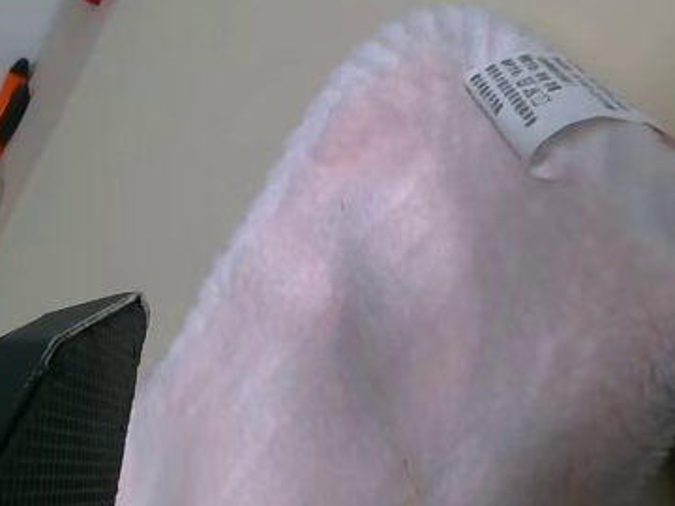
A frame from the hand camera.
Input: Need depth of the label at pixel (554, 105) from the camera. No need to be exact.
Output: 9 cm.
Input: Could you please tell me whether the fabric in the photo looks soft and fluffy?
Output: Yes, it does.
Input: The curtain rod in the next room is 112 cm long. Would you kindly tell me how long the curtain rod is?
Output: 112 cm
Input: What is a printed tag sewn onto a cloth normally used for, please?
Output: Giving care and product information
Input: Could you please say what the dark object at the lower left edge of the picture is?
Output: It appears to be a black, ridged finger of the gripper.
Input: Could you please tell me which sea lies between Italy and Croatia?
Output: The Adriatic Sea lies between Italy and Croatia.
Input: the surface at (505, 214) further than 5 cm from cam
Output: Yes.
